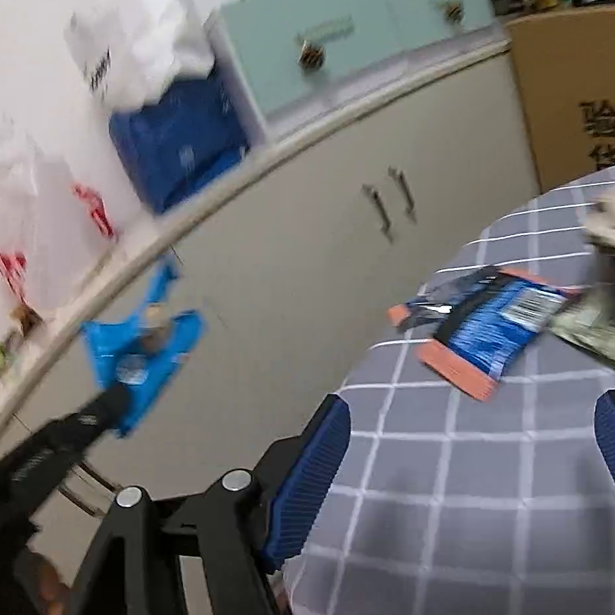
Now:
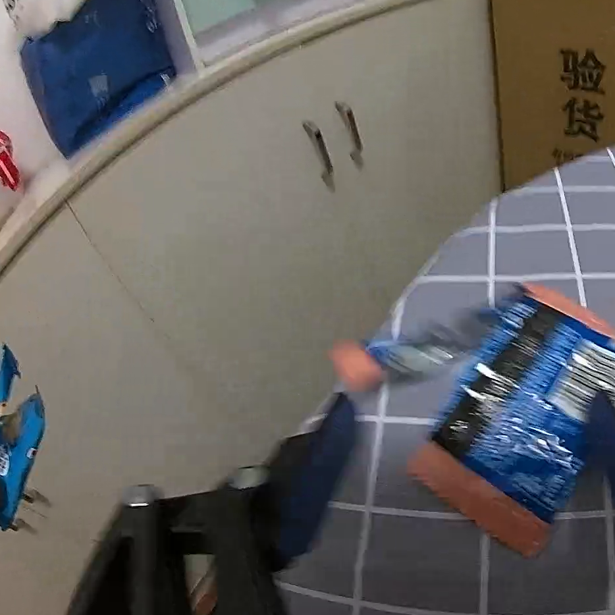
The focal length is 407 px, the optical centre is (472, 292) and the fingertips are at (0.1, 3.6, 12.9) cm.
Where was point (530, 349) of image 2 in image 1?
[492, 292]
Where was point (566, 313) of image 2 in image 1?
[518, 275]
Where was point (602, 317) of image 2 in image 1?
[545, 278]
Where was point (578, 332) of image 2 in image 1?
[524, 283]
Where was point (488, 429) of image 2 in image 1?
[461, 327]
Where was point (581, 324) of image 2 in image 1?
[527, 280]
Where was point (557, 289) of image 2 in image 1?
[519, 266]
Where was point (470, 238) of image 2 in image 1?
[470, 246]
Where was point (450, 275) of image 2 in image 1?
[455, 267]
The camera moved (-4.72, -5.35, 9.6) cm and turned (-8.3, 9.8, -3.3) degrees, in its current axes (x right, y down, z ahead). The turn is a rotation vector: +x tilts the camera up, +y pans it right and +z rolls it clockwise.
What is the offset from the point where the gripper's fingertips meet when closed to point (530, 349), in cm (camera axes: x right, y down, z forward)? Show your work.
In image 1: (492, 292)
Lens distortion: small
With the camera's turn undone = (492, 292) rotated by (8.3, -9.8, 3.3) degrees = (424, 231)
Disparity in y = 231 − 349 = -118 px
Pixels from centre = 231 − 292 = -61 px
Depth = (focal length × move down − pixels from centre × move ahead) ÷ disparity = (407 × (-5.35) − (-61) × 9.6) ÷ (-118) = (-2177.45 − (-585.6)) ÷ (-118) = -1591.85 ÷ (-118) = 13.5 cm
Right of the camera = (x − centre x) × depth ÷ focal length = (530 − 472) × 13.5 ÷ 407 = 1.9 cm
Down from the camera = (y − centre y) × depth ÷ focal length = (349 − 292) × 13.5 ÷ 407 = 1.9 cm
Offset = (right, down, depth) − fingertips = (1.9, 1.9, 13.5) − (0.1, 3.6, 12.9) = (1.8, -1.7, 0.6) cm
Would closing now pinch that exact spot? maybe
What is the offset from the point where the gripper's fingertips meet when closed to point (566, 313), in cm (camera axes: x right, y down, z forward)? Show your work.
In image 1: (518, 275)
Lens distortion: small
With the camera's turn undone = (518, 275) rotated by (8.3, -9.8, 3.3) degrees = (451, 216)
Disparity in x = 451 − 566 = -115 px
Pixels from centre = 451 − 472 = -21 px
Depth = (focal length × move right − pixels from centre × move ahead) ÷ disparity = (407 × (-4.72) − (-21) × 9.6) ÷ (-115) = (-1921.04 − (-201.6)) ÷ (-115) = -1719.44 ÷ (-115) = 15.0 cm
Right of the camera = (x − centre x) × depth ÷ focal length = (566 − 472) × 15.0 ÷ 407 = 3.5 cm
Down from the camera = (y − centre y) × depth ÷ focal length = (313 − 292) × 15.0 ÷ 407 = 0.8 cm
Offset = (right, down, depth) − fingertips = (3.5, 0.8, 15.0) − (0.1, 3.6, 12.9) = (3.4, -2.8, 2.1) cm
Would closing now pinch that exact spot? no
